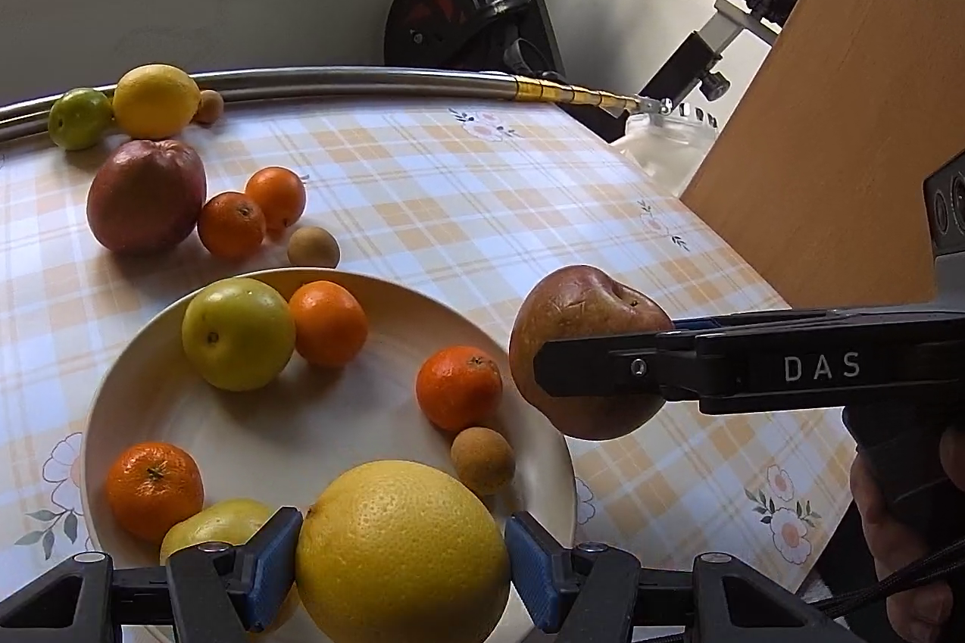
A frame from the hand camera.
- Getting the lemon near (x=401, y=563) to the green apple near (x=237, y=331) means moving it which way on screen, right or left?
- left
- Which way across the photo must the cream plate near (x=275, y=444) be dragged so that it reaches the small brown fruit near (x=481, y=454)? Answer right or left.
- right
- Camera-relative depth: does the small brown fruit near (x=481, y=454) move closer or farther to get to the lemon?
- closer
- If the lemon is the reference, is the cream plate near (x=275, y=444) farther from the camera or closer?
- farther
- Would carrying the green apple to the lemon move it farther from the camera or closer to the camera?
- closer
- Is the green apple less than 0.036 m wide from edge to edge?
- nope
